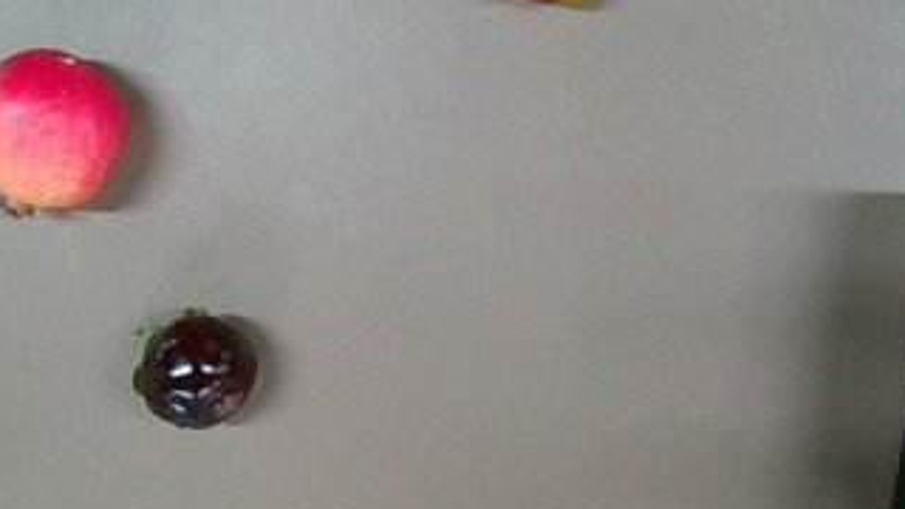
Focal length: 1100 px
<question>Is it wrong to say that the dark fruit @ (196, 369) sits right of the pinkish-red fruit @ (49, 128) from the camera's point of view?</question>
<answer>no</answer>
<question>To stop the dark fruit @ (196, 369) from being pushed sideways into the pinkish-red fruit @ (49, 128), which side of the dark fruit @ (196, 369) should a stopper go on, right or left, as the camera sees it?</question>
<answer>left</answer>
